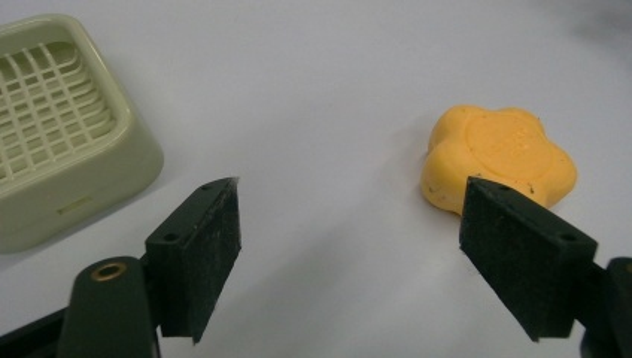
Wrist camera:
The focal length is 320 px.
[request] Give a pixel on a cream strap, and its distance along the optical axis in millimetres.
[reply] can't see any cream strap
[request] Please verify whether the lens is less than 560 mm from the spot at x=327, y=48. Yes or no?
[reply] yes
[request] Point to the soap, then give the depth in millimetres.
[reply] x=498, y=157, 137 mm
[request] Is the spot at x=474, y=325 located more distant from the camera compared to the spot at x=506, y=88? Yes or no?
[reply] no
